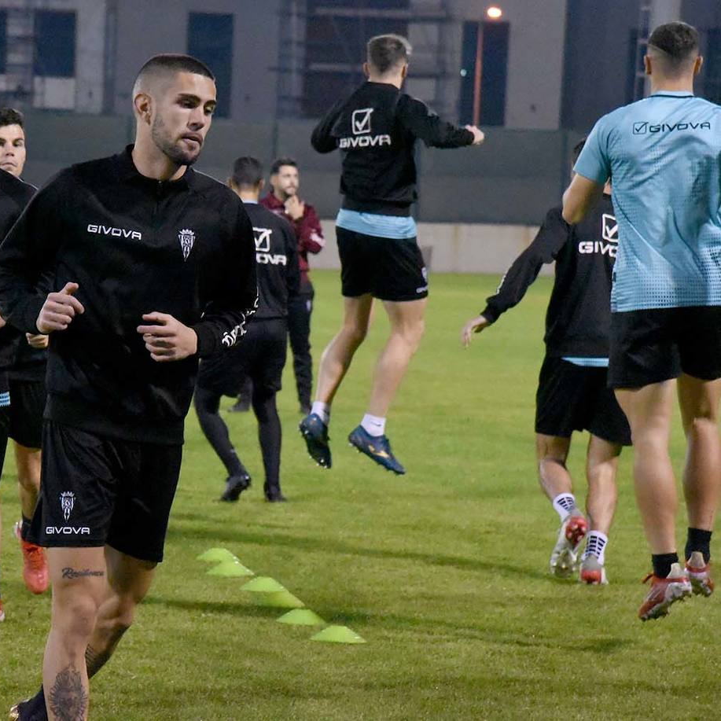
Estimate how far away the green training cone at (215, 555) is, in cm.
1915.6
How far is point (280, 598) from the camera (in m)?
17.016
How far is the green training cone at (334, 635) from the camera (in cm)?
1546.9
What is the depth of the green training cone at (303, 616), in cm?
1615.6
